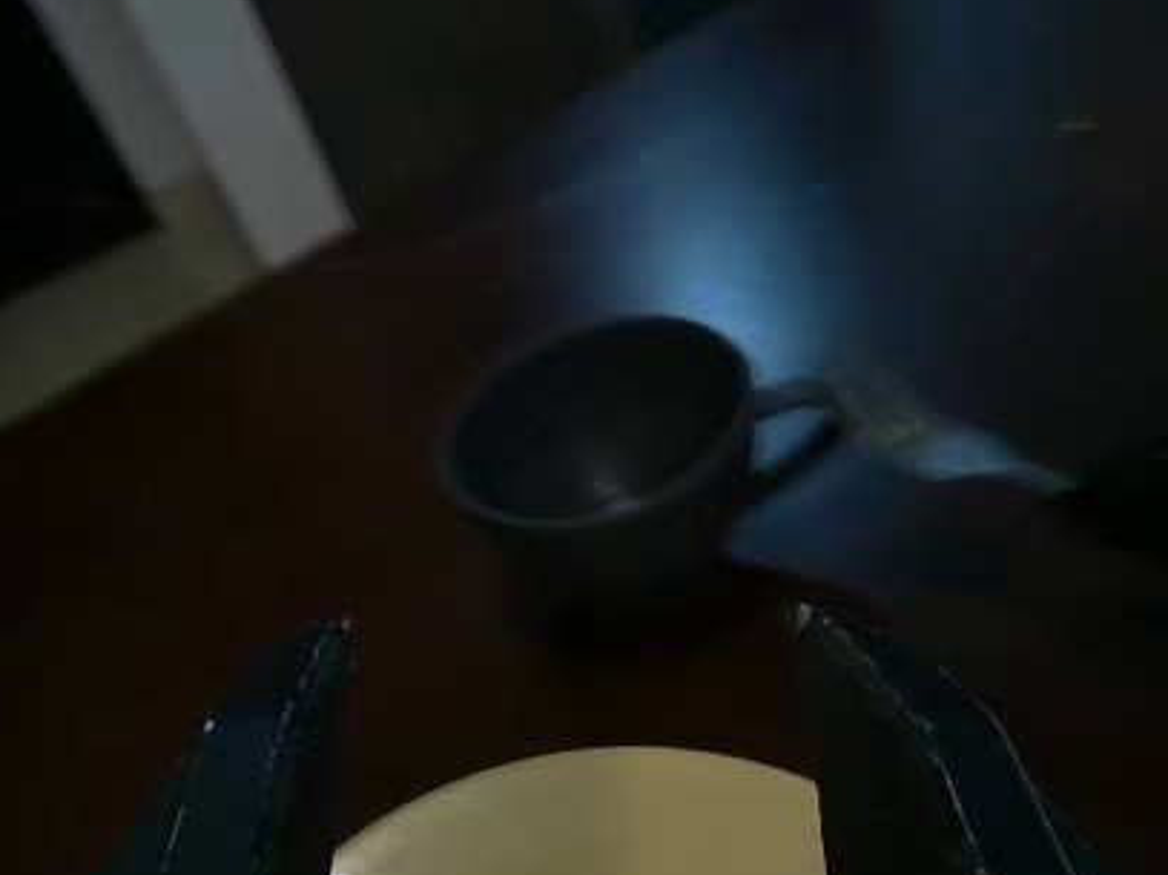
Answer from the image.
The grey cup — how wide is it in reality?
89 mm.
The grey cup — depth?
371 mm.
